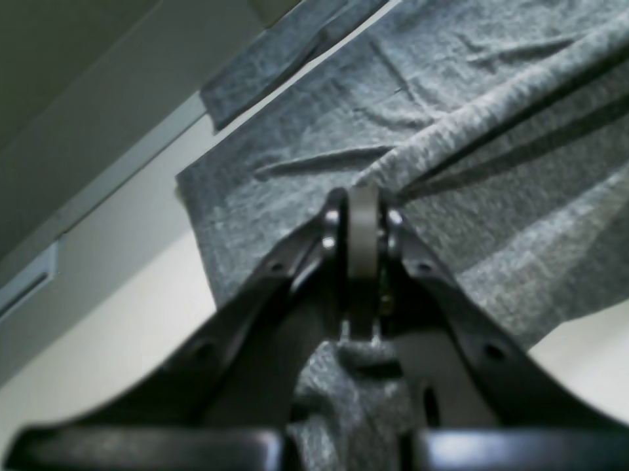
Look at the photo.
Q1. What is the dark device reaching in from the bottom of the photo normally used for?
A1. It is used for grasping and holding things.

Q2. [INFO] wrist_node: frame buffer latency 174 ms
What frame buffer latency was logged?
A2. 174 ms

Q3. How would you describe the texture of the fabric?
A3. It has a speckled, heathered look with soft folds and wrinkles.

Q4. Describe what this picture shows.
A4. A black gripper reaches over a rumpled grey cloth, possibly a garment, spread on a pale surface.

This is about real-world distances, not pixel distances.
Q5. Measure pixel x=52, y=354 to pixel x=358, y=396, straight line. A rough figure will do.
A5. Estimated: 41 centimetres.

